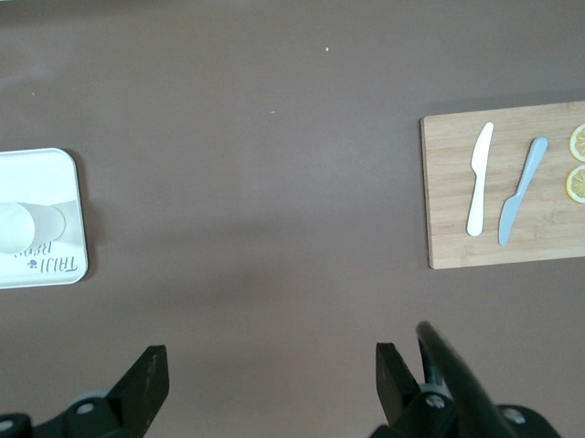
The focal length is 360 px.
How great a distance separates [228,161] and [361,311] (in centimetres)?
32.3

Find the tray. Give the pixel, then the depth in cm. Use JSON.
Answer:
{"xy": [37, 178], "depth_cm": 56.4}

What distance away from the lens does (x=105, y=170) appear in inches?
22.19

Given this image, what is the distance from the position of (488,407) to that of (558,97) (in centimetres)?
62.1

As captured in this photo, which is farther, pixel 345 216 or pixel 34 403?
pixel 34 403

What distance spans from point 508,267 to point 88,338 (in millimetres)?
700

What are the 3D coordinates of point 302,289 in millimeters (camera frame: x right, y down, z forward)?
(12, 112, 572)

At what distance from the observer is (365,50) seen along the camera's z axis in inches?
21.22

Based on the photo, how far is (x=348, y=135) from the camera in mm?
550

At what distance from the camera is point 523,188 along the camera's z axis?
0.536 meters

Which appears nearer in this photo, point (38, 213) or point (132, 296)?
point (38, 213)

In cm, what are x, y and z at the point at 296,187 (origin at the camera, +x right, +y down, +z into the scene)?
(0.3, -5.2, 55.9)

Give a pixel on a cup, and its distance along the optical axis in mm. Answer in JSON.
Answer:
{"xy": [20, 229], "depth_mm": 518}

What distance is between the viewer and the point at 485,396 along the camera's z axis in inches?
3.62

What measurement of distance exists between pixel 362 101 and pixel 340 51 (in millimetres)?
83

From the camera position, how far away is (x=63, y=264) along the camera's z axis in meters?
0.574

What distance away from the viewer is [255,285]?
57.3cm

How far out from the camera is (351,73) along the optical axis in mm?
542
